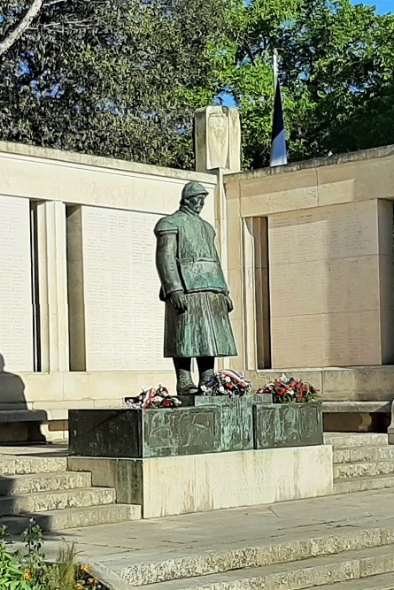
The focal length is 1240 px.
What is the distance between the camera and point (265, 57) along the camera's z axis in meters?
39.8

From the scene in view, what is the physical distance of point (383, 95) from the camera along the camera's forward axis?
116 ft

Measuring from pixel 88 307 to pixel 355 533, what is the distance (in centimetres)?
816

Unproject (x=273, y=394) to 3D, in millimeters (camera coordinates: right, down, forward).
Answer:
(825, 1085, 13422)

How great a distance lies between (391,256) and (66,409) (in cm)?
532

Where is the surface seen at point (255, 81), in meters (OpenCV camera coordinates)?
(1.71, -6.25, 36.28)

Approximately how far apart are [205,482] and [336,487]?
207cm

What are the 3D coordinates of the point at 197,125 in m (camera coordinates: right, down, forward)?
(0.00, -2.80, 20.38)

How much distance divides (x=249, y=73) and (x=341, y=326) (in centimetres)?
1929

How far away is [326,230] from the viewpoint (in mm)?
18734

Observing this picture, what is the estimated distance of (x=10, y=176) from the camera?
16.8 meters

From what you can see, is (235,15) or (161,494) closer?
(161,494)

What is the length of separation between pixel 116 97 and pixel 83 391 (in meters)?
16.8

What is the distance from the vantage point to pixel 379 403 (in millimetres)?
17109

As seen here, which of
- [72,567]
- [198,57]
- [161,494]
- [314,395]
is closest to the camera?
[72,567]

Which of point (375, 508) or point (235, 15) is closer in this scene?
point (375, 508)

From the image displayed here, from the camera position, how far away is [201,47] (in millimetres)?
35312

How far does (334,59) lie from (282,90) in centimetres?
184

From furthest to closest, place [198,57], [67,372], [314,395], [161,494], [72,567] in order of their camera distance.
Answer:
[198,57] > [67,372] > [314,395] > [161,494] > [72,567]

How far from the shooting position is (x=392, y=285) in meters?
18.3

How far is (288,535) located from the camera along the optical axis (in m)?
10.0

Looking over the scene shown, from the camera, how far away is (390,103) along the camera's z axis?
34312mm

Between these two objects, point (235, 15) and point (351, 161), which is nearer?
point (351, 161)
